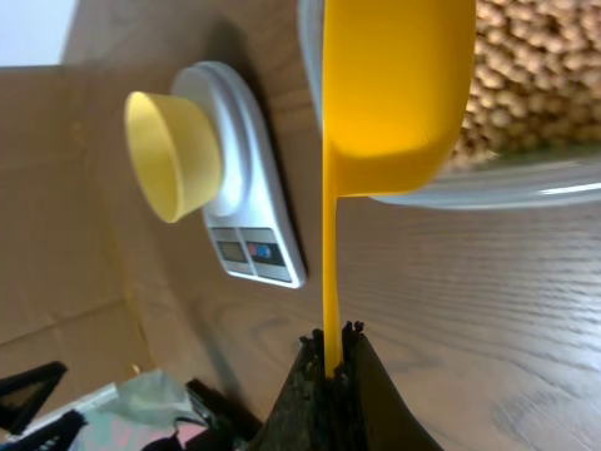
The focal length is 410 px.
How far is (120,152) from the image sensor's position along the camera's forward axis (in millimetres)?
774

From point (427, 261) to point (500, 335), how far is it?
0.061 m

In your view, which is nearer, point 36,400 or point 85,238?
point 36,400

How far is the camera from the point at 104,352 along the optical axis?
107.6 centimetres

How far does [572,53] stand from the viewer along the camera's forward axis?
13.3 centimetres

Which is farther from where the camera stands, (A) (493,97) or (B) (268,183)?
(B) (268,183)

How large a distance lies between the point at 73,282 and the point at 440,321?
1.013 metres

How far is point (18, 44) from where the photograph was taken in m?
0.865

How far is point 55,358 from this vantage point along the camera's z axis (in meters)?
1.016

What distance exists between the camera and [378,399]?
65mm

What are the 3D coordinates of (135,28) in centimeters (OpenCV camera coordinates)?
(-21.7, -26.1, 54.5)

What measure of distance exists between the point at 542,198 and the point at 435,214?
12.4cm

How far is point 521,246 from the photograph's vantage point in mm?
205

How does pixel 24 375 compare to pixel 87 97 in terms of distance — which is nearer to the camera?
pixel 24 375

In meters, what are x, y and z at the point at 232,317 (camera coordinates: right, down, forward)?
(-0.092, 0.125, 0.561)

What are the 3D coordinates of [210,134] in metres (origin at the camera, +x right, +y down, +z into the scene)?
(-0.077, -0.079, 0.357)

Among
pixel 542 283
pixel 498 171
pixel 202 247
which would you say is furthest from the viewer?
pixel 202 247

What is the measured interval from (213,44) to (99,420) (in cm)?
104.5

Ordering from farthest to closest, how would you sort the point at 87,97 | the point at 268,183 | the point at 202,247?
1. the point at 87,97
2. the point at 202,247
3. the point at 268,183

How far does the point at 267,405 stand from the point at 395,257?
36.6 centimetres

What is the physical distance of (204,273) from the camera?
1.964 ft

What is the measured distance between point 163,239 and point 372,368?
0.686 m

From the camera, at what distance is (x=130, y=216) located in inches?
33.67
